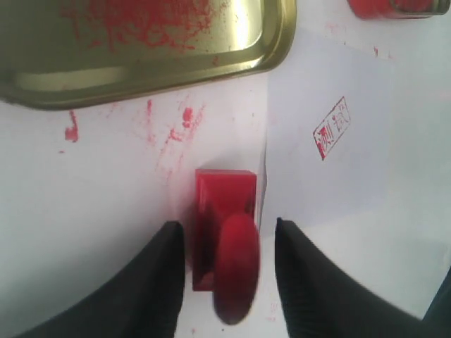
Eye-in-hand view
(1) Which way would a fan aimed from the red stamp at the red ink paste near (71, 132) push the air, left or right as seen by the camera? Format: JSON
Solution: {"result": "left"}
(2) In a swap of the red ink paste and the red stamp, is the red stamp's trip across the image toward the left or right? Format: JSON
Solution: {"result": "left"}
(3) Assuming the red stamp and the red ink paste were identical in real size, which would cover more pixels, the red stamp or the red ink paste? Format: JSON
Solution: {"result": "the red ink paste"}
